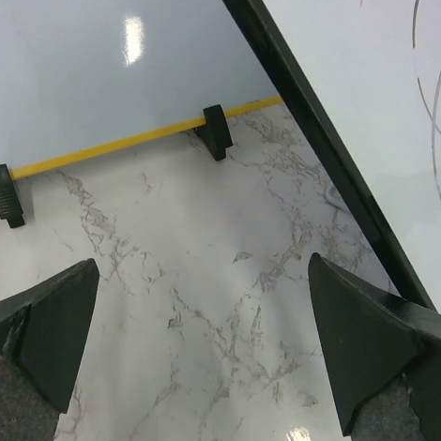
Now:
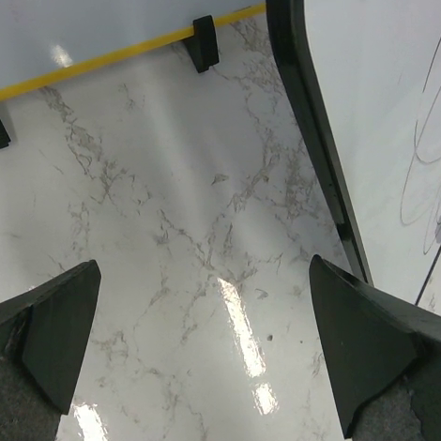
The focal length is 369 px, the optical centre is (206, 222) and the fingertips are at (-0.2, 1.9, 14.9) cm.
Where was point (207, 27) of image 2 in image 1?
[218, 116]
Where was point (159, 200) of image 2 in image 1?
[173, 278]
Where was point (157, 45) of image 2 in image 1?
[169, 132]
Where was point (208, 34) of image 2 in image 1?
[219, 121]
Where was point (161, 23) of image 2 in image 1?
[174, 114]
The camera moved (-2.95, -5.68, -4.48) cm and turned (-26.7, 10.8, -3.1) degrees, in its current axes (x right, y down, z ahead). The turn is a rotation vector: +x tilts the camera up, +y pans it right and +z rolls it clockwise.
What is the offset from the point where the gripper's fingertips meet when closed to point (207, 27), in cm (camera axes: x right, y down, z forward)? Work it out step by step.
In image 1: (218, 116)
Lens distortion: small
Corrected for the turn = (218, 116) rotated by (26.7, -10.8, 3.1) degrees = (153, -123)
Shift in y = -123 − 27 = -150 px
Pixels from centre = -123 − 222 = -345 px
Depth = (focal length × move down − pixels from centre × move ahead) ÷ shift = (369 × (-5.68) − (-345) × (-4.48)) ÷ (-150) = (-2095.92 − 1545.6) ÷ (-150) = -3641.52 ÷ (-150) = 24.3 cm
Right of the camera = (x − centre x) × depth ÷ focal length = (207 − 206) × 24.3 ÷ 369 = 0.1 cm
Down from the camera = (y − centre y) × depth ÷ focal length = (27 − 222) × 24.3 ÷ 369 = -12.8 cm
From the fingertips = (right, down, depth) − fingertips = (0.1, -12.8, 24.3) − (-0.2, 1.9, 14.9) = (0.3, -14.7, 9.4) cm
Between the fingers? no
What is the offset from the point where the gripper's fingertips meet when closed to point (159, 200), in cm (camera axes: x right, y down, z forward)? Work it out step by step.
In image 1: (173, 278)
Lens distortion: small
Corrected for the turn = (173, 278) rotated by (26.7, -10.8, 3.1) degrees = (98, 96)
Shift in y = 96 − 200 = -104 px
Pixels from centre = 96 − 222 = -126 px
Depth = (focal length × move down − pixels from centre × move ahead) ÷ shift = (369 × (-5.68) − (-126) × (-4.48)) ÷ (-104) = (-2095.92 − 564.48) ÷ (-104) = -2660.4 ÷ (-104) = 25.6 cm
Right of the camera = (x − centre x) × depth ÷ focal length = (159 − 206) × 25.6 ÷ 369 = -3.3 cm
Down from the camera = (y − centre y) × depth ÷ focal length = (200 − 222) × 25.6 ÷ 369 = -1.5 cm
From the fingertips = (right, down, depth) − fingertips = (-3.3, -1.5, 25.6) − (-0.2, 1.9, 14.9) = (-3.1, -3.4, 10.7) cm
Between the fingers? no
